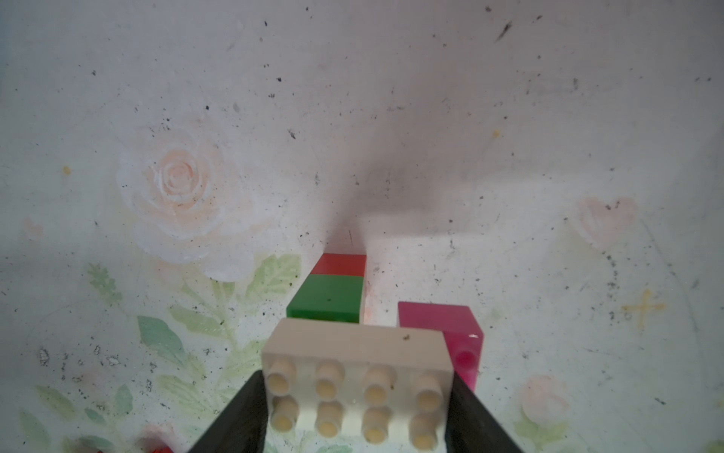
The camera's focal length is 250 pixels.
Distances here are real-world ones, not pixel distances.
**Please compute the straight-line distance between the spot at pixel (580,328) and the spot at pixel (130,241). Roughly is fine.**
The distance is about 34 cm.

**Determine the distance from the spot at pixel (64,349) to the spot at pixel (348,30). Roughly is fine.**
Somewhere around 34 cm.

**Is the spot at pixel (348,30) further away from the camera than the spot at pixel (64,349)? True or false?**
False

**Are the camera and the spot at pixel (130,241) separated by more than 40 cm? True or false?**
False

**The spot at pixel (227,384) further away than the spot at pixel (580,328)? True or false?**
True

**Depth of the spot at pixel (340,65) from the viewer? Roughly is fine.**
Looks like 15 cm.

